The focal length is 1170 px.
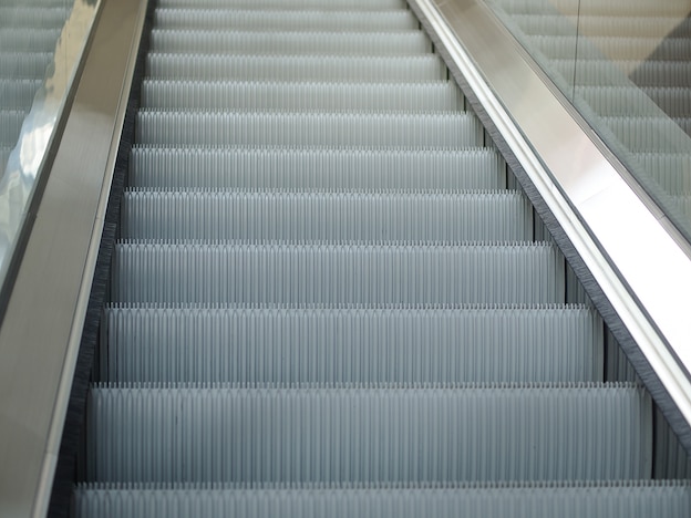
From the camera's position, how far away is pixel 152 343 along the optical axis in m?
3.34

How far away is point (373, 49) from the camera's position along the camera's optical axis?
20.3 ft

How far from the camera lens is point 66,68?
13.9 ft

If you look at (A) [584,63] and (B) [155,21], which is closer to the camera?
(A) [584,63]

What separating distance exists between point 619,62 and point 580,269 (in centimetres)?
73

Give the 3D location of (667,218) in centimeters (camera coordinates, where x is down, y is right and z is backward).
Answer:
(-11, 91, -331)

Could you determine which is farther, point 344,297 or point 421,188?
point 421,188

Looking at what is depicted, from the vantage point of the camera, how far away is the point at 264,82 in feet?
18.0

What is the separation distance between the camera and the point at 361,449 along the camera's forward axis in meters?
3.03

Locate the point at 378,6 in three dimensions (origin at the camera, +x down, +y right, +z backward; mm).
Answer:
(-1473, 190, -6820)

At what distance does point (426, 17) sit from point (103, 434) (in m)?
3.78

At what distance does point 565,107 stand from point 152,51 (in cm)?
251

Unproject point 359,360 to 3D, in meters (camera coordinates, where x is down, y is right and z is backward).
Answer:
(0.29, 0.04, -3.40)

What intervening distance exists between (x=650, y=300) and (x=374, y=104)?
252cm

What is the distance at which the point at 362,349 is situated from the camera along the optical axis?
134 inches

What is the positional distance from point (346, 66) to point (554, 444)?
124 inches

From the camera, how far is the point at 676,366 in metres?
2.91

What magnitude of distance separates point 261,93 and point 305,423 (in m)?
2.69

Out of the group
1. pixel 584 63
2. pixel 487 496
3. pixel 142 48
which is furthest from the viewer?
pixel 142 48

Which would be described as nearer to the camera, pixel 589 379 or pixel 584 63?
pixel 589 379

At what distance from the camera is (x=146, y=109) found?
5.14 meters

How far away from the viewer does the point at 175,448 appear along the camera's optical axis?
2975 millimetres

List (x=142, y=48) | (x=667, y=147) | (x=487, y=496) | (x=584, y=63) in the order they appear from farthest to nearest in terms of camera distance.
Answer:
1. (x=142, y=48)
2. (x=584, y=63)
3. (x=667, y=147)
4. (x=487, y=496)
